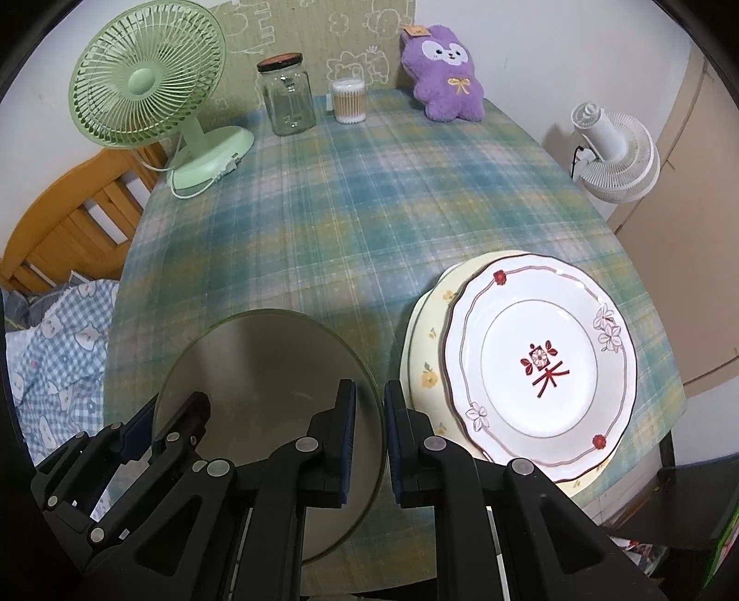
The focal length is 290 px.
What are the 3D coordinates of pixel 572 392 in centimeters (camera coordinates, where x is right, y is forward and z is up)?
(16.4, 18.0, -6.1)

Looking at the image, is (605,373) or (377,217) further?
(377,217)

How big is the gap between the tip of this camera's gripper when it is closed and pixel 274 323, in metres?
0.059

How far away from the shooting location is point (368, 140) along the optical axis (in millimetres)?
371

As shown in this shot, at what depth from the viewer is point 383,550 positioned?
0.163 meters

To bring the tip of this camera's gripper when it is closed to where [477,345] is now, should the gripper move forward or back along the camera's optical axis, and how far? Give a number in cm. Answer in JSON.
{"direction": "forward", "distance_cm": 6.4}

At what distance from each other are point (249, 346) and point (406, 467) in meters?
0.106

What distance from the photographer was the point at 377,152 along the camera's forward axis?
1.163 feet

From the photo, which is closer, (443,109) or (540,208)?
(540,208)

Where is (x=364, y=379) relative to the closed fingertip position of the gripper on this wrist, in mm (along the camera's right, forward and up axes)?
(-3, -15, 11)

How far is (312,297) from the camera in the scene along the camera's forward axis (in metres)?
0.256

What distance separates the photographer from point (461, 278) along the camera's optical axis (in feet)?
0.690

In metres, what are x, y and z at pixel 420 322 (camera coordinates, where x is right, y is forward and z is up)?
(0.037, 0.198, -0.004)

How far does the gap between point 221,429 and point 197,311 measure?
0.165 metres

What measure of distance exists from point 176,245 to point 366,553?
0.392 metres

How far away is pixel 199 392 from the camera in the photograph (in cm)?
13.4

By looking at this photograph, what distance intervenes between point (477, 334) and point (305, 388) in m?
0.125

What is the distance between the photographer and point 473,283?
198 mm

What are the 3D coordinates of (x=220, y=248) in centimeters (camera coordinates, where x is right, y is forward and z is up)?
(-17.0, 29.1, 7.9)

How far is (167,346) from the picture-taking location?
0.789 ft

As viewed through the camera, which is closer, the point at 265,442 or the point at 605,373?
the point at 265,442

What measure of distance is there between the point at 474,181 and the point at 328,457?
364 millimetres

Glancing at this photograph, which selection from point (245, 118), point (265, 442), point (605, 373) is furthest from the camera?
point (245, 118)

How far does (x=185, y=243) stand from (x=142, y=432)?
0.270m

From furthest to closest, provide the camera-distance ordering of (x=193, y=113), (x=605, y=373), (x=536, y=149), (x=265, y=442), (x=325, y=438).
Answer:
(x=536, y=149)
(x=193, y=113)
(x=605, y=373)
(x=265, y=442)
(x=325, y=438)

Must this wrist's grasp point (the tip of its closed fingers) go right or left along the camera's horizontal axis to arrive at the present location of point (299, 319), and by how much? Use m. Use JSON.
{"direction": "left", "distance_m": 0.034}

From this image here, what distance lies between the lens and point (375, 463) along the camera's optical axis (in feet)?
0.321
